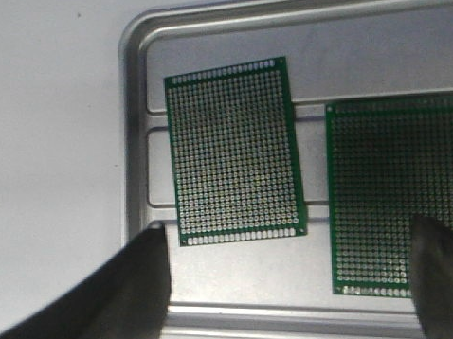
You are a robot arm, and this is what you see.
Operator: How far does the green perforated circuit board at (402, 154) sit to either side of the jaws?
Robot: That's 4.8 centimeters right.
Operator: How much does the wrist need to advance for the fingertips to be even with the green perforated circuit board at (402, 154)?
Robot: Still 8.4 centimeters.
